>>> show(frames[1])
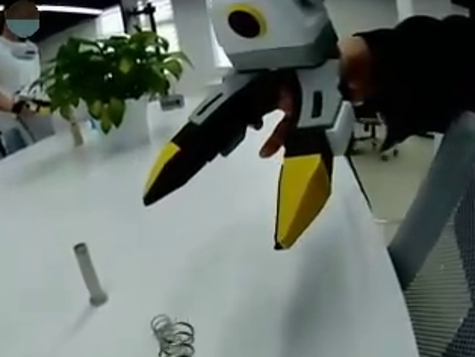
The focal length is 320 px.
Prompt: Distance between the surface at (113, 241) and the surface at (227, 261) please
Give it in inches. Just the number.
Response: 5.6

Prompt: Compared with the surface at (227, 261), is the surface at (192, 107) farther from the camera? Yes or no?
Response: yes

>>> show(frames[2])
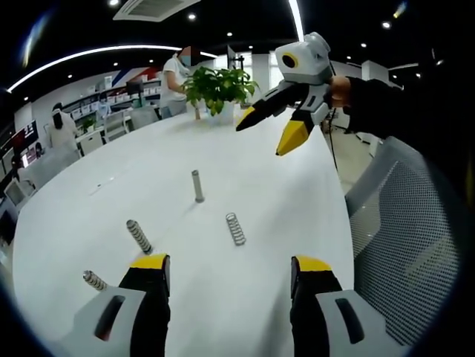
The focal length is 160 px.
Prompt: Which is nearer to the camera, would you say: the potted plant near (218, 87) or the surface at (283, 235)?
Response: surface at (283, 235)

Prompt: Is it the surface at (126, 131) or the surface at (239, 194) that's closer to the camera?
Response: surface at (239, 194)

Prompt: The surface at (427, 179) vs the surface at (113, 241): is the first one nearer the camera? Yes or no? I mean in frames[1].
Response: yes

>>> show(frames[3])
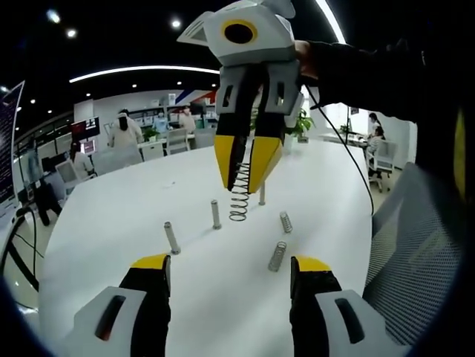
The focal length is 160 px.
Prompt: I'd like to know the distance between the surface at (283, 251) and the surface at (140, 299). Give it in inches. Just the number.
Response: 8.6

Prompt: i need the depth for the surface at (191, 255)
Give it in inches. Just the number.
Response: 8.8

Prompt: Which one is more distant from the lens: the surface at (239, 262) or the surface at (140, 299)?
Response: surface at (239, 262)

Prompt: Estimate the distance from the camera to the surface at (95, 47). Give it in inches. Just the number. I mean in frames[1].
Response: 28.1

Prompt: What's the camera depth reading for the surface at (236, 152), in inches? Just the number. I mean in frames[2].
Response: 18.0

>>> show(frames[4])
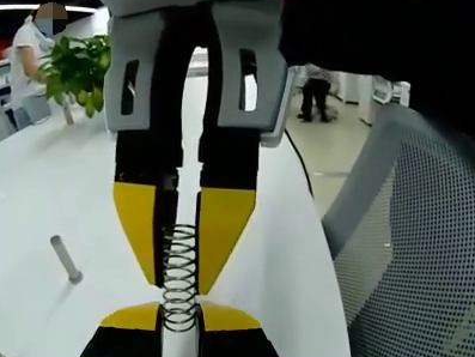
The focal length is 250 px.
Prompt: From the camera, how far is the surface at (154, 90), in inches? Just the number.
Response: 3.9

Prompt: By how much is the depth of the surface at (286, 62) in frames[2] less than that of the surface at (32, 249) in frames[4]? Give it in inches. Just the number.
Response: 3.0

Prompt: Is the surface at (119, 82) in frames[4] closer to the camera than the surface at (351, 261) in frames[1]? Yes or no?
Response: yes

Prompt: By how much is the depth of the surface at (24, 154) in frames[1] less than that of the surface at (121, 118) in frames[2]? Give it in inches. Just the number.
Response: 44.9

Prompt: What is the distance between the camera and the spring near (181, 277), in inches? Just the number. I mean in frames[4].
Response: 4.1

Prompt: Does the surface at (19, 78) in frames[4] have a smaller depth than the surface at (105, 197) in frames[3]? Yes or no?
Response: no

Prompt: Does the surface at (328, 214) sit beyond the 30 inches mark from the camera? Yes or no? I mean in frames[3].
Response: no

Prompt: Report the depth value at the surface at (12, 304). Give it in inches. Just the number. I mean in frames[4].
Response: 6.3

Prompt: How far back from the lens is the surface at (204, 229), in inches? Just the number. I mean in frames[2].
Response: 8.6

